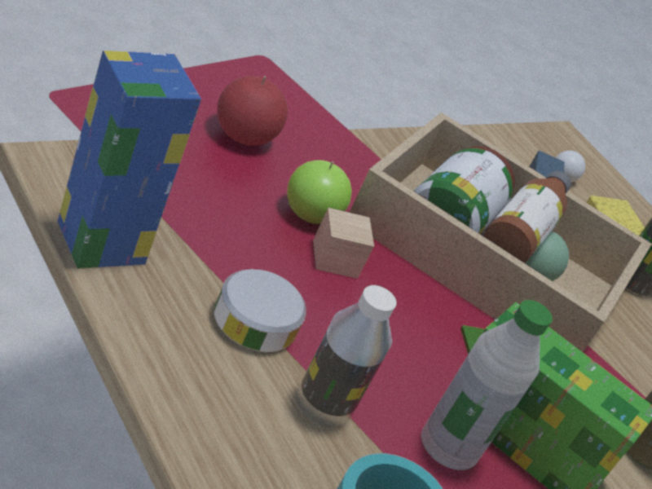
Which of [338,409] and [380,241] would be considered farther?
[380,241]

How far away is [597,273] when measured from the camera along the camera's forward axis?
1350mm

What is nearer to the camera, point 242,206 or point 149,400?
point 149,400

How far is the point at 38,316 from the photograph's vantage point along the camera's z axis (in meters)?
1.86

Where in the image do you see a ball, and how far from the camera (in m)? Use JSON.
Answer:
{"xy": [572, 165], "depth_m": 1.479}

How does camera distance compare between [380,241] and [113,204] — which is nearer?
[113,204]

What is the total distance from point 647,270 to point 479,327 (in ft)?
0.86

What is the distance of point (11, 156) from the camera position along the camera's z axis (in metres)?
1.14

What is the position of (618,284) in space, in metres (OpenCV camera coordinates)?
(0.322, 0.045, 1.219)

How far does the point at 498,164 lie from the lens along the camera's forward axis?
4.246 ft

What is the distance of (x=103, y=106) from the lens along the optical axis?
976 mm

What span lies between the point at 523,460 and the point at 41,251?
51.0 centimetres

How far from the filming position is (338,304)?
1.15 m

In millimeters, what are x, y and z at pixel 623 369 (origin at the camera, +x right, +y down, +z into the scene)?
(333, 140, 1235)

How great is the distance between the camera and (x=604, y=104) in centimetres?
328.3

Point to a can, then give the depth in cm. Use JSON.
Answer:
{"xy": [259, 310], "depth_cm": 104.2}

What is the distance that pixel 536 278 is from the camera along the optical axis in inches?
46.20

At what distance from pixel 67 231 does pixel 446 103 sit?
1.99 meters

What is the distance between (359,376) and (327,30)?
7.098 feet
